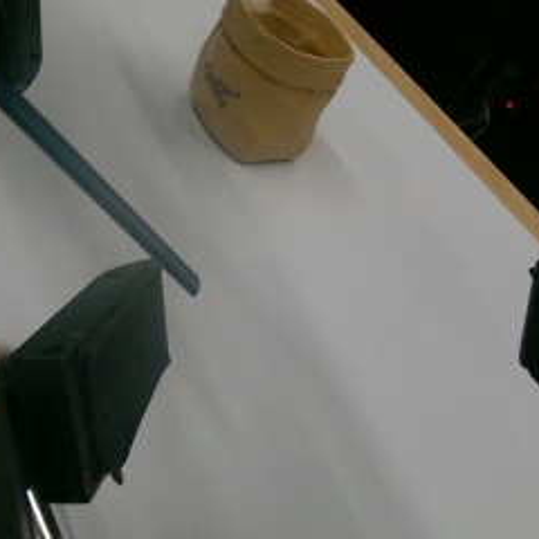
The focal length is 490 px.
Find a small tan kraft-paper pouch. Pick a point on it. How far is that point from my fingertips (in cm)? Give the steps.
Where the fingertips would meet: pixel (341, 297), depth ~ 11.2 cm
Small tan kraft-paper pouch: pixel (270, 77), depth ~ 25.6 cm
Ahead = object depth - fingertip depth = 25.6 - 11.2 = 14.4 cm
Right of the fingertips ~ -2.6 cm
Down from the fingertips ~ -10.7 cm
Distance = sqrt(ahead**2 + right**2 + down**2) = sqrt(14.4**2 + (-2.6)**2 + (-10.7)**2) = 18.1 cm
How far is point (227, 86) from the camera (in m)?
0.269
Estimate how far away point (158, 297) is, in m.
0.095
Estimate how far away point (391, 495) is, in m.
0.200
